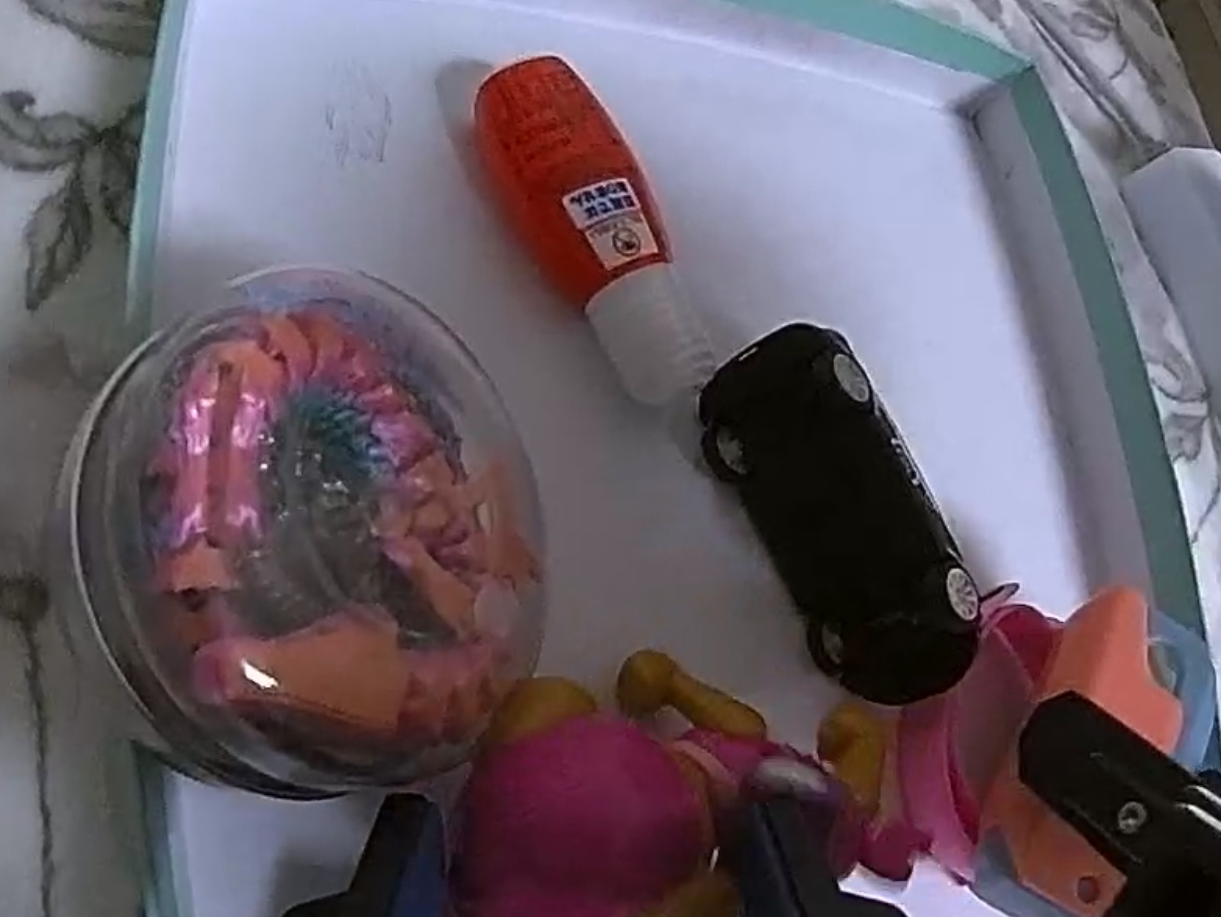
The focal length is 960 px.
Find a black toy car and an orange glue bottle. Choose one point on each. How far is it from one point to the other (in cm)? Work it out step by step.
Black toy car: at (801, 438), depth ≈ 17.1 cm
Orange glue bottle: at (575, 197), depth ≈ 17.1 cm
Difference in the image plane ≈ 6.2 cm
Depth difference = 17.1 − 17.1 = 0.0 cm
Distance = √(difference in the image plane² + depth difference²) = √(6.2² + 0.0²) = 6.2 cm
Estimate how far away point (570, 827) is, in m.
0.12
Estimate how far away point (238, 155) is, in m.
0.17
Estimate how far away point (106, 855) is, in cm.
13.8
